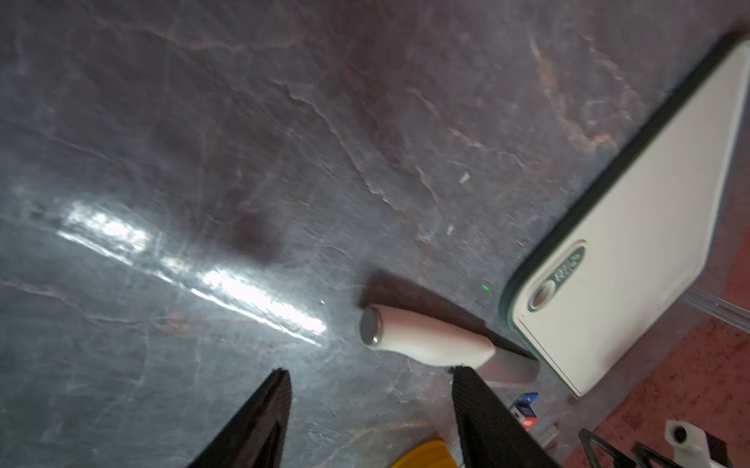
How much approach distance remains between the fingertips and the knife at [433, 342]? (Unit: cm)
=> Roughly 5 cm ahead of the tips.
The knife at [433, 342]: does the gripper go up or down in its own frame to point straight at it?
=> Go down.
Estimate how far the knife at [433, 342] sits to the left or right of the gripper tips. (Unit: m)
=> Roughly 0.04 m to the right.
